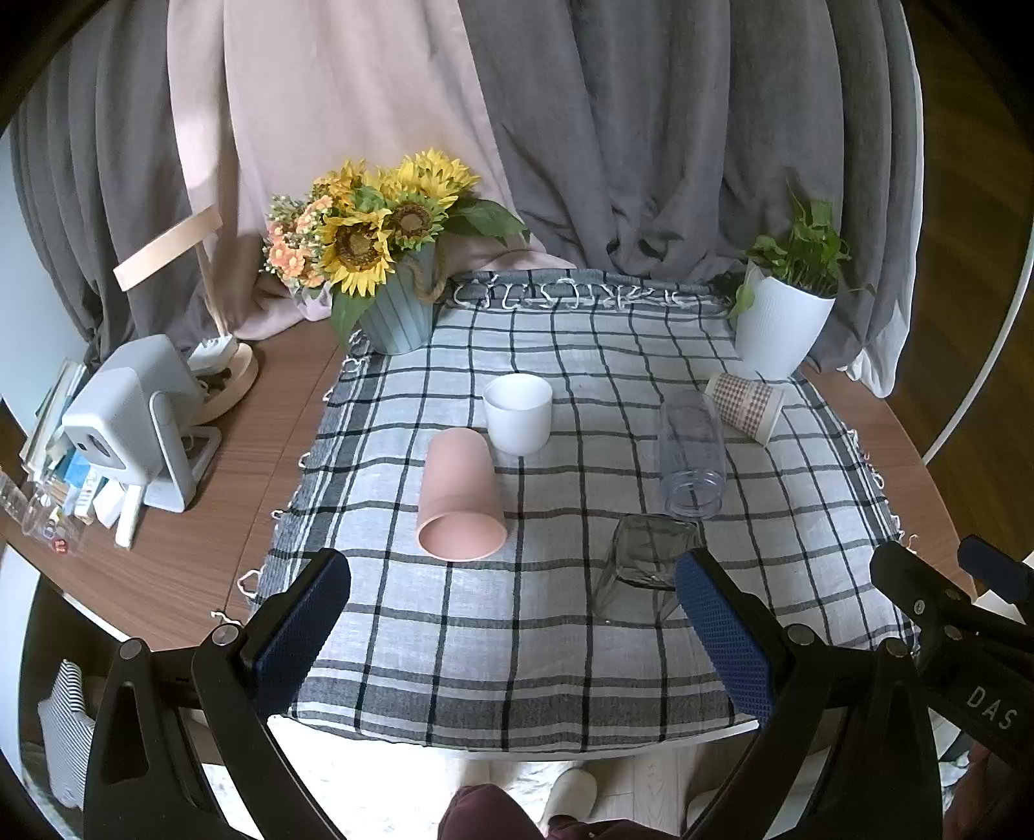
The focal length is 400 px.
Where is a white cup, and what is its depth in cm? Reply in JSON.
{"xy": [518, 413], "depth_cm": 37.0}
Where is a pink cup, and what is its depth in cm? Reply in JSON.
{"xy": [458, 494], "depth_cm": 30.9}
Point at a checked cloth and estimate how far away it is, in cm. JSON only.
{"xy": [517, 633], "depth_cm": 29.7}
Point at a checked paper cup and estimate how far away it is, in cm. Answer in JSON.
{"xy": [744, 404], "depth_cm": 39.9}
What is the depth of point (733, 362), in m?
0.53
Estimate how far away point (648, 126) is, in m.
0.41
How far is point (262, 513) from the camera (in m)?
0.38
